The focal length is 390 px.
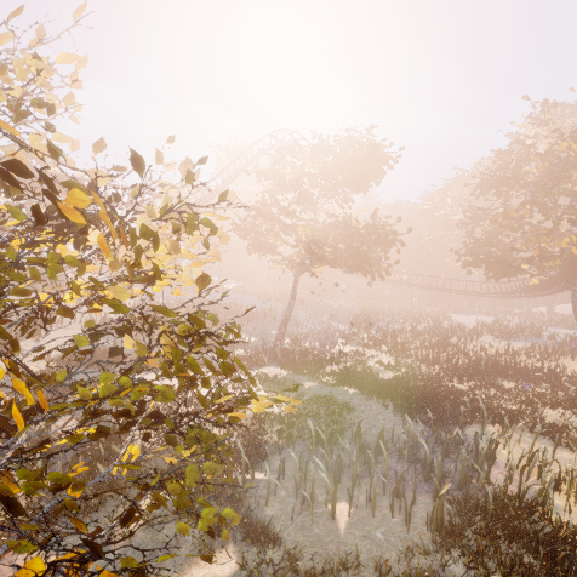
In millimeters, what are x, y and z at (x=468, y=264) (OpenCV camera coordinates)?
(15361, -2047, 31847)

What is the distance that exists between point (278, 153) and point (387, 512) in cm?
2138

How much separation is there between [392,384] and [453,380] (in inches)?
209

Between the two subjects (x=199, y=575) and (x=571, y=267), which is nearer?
(x=199, y=575)

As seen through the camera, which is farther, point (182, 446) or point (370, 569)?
point (370, 569)

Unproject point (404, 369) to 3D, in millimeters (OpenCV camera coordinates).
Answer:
(7563, 5156, 24946)

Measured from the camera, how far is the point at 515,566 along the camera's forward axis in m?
7.31

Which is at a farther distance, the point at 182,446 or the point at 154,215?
the point at 154,215

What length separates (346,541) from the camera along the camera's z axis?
26.4 ft

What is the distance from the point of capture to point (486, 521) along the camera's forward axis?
8677 mm

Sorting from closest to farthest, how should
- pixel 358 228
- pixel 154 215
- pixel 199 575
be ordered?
1. pixel 154 215
2. pixel 199 575
3. pixel 358 228

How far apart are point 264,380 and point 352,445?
8.00m

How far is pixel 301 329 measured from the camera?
32.3 metres

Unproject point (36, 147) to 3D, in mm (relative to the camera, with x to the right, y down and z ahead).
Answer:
(-2543, -1450, 4062)

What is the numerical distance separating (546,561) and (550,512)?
8.44 feet

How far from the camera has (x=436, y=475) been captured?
9.52 m

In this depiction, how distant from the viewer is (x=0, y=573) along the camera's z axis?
23.8 ft

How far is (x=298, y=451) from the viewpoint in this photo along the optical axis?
12280 mm

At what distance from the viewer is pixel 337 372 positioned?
21.5 m

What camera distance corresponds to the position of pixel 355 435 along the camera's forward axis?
12.7 m

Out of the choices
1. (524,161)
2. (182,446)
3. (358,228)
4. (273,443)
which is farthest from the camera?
(524,161)

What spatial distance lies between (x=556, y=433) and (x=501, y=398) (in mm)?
4937

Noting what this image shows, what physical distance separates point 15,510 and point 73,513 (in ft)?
26.1
